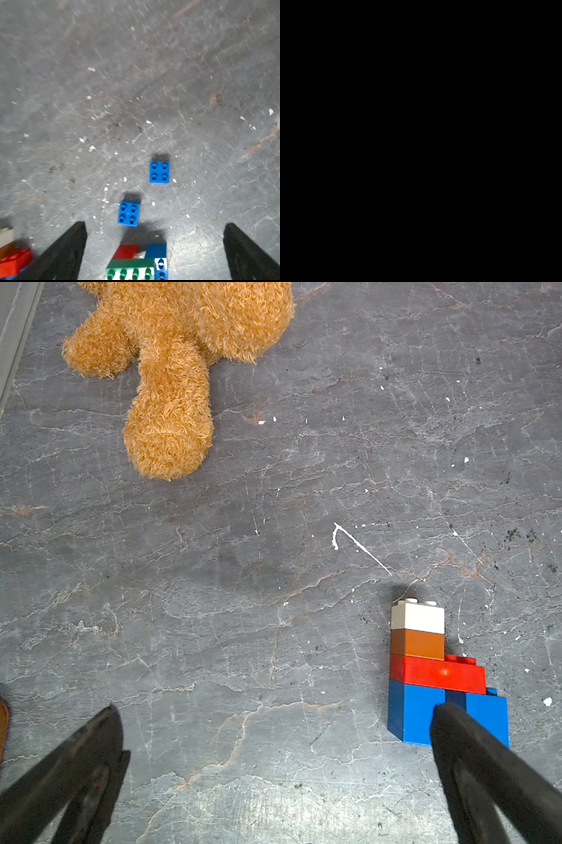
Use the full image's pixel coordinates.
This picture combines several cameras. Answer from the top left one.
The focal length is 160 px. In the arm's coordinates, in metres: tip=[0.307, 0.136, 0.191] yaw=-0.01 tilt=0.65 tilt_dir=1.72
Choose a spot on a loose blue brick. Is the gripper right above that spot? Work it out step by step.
Loose blue brick: pixel (129, 212)
Spot straight below the gripper: (170, 192)
Offset right in the image ≈ -0.062 m
Offset up in the image ≈ -0.027 m
Image right, in the arm's axes = (cos(yaw), sin(yaw)) = (cos(-0.01), sin(-0.01)) = (1.000, -0.010)
Image up, in the arm's axes = (-sin(yaw), cos(yaw)) = (0.010, 1.000)
Move = offset right × image right + offset up × image up = -0.062 × (1.000, -0.010) + (-0.027) × (0.010, 1.000) = (-0.062, -0.026) m
Target = tip + move = (0.307, 0.136) + (-0.062, -0.026) = (0.245, 0.110) m
Distance to move = √((-0.062)² + (-0.026)²) = 0.067 m
Lined up (within 0.02 m)? 0.067 ≥ 0.02, so no
